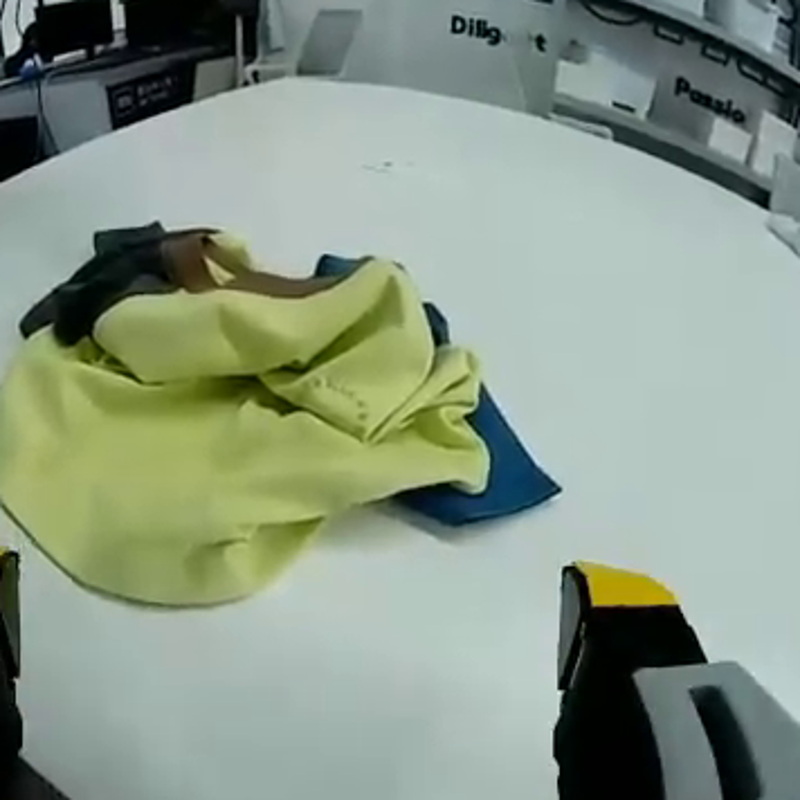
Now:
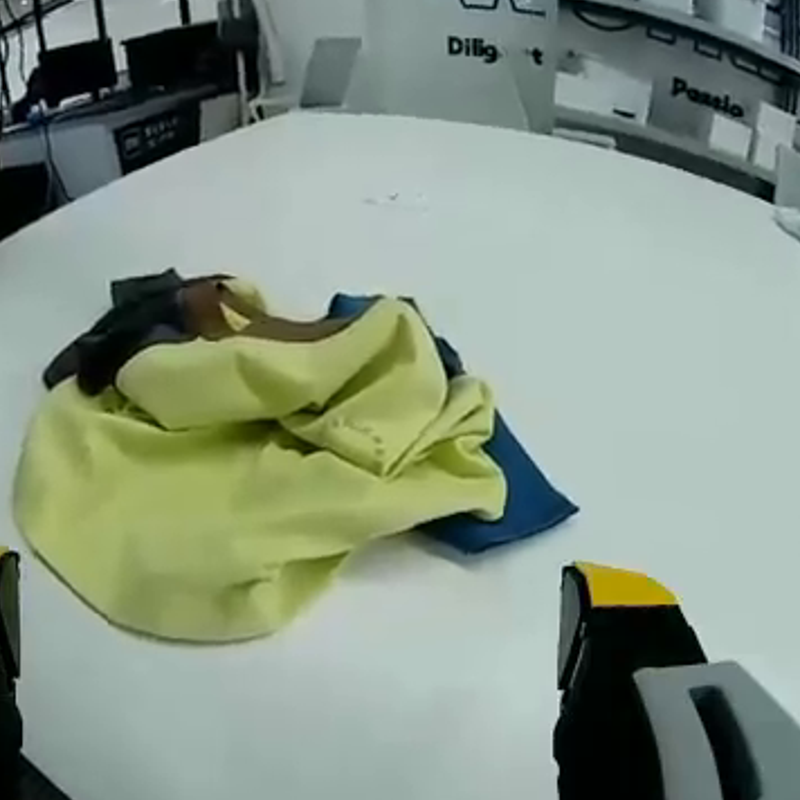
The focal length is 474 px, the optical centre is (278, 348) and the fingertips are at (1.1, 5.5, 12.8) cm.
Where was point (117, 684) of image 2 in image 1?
[84, 647]
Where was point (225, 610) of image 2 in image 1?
[198, 571]
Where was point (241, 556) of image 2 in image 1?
[215, 516]
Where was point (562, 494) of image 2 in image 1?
[545, 473]
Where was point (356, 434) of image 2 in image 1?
[338, 396]
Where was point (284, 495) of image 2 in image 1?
[262, 455]
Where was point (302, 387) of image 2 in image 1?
[285, 344]
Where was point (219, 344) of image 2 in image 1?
[201, 297]
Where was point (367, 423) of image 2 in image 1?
[351, 386]
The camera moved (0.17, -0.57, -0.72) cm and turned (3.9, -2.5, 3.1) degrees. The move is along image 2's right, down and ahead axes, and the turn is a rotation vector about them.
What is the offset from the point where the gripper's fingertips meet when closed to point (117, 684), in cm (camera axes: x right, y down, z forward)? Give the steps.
In image 1: (84, 647)
Lens distortion: too large to triangulate
Estimated depth ≈ 14.7 cm
Right of the camera ≈ -6.5 cm
Down from the camera ≈ 13.5 cm
Offset = (right, down, depth) - fingertips = (-6.5, 13.5, 14.7) - (1.1, 5.5, 12.8) = (-7.6, 8.0, 1.9) cm
Between the fingers? no
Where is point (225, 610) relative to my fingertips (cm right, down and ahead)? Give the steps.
In image 1: (198, 571)
Lens distortion: too large to triangulate
Estimated depth ≈ 16.7 cm
Right of the camera ≈ -2.1 cm
Down from the camera ≈ 10.4 cm
Offset = (right, down, depth) - fingertips = (-2.1, 10.4, 16.7) - (1.1, 5.5, 12.8) = (-3.2, 4.9, 3.9) cm
Between the fingers? no
